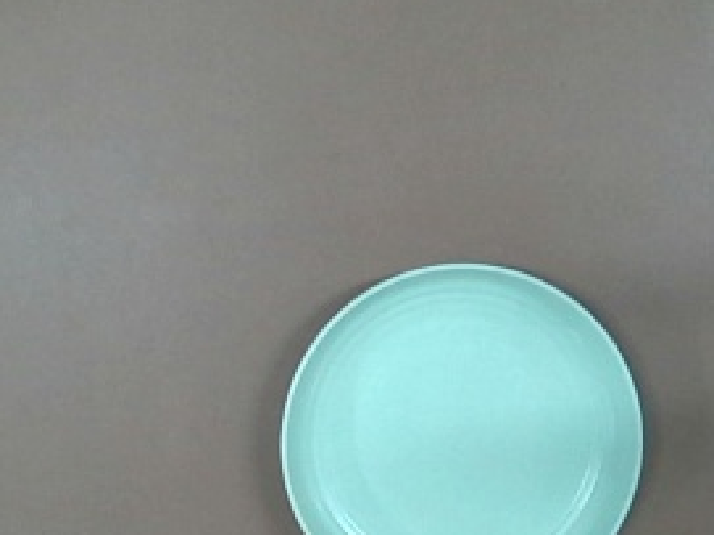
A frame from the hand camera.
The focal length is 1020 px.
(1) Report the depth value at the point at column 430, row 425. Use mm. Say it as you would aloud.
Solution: five hundred seventy-six millimetres
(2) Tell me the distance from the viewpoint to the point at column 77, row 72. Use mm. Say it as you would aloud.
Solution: five hundred seventy-five millimetres
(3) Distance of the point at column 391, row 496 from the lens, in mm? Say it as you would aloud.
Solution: five hundred seventy-five millimetres
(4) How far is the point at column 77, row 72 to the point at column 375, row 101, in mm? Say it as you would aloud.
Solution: one hundred sixty-six millimetres
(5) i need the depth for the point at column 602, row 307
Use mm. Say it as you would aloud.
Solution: five hundred eighty-three millimetres
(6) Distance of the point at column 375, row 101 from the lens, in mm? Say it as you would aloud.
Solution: five hundred seventy-nine millimetres
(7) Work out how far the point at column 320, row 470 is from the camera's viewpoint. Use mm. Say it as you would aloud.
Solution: five hundred seventy millimetres
